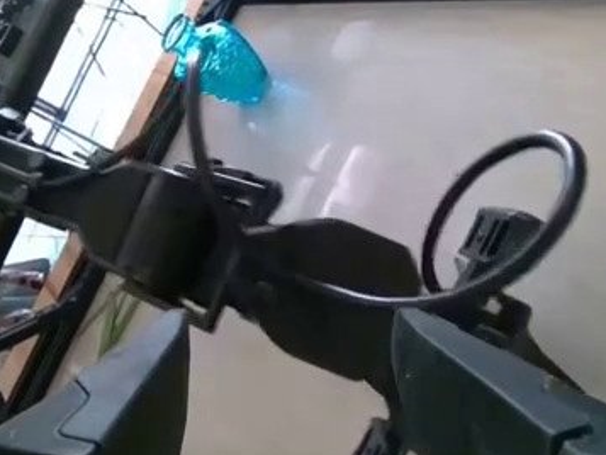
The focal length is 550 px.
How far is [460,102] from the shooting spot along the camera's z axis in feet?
1.55

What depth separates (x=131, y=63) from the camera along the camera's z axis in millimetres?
3144

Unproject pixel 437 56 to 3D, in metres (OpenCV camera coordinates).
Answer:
(0.119, -0.154, 0.511)

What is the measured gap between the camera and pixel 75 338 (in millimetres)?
768

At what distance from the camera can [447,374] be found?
0.278 feet

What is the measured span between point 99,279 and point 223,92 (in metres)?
0.33

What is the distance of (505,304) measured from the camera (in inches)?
11.50

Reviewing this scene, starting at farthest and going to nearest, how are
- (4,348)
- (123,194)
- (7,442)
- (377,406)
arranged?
(4,348), (377,406), (123,194), (7,442)

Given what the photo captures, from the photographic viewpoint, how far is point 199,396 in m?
0.55

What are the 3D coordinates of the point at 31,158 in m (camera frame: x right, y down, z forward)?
(-0.165, -0.042, 0.320)

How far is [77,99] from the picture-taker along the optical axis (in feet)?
10.37

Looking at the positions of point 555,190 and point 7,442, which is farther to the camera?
point 555,190

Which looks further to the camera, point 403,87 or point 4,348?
point 4,348

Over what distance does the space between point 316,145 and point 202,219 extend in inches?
12.48

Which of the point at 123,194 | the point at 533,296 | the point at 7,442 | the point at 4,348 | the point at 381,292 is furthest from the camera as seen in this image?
the point at 4,348

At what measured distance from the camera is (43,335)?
79.8 cm

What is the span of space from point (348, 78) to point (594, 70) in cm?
23.7

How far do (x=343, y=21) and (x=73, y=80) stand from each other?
116.08 inches

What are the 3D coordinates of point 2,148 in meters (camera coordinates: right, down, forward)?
(-0.187, -0.049, 0.327)

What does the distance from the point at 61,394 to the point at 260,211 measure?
20.7 centimetres

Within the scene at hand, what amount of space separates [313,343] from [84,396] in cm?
15.8

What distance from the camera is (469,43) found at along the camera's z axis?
0.49 m
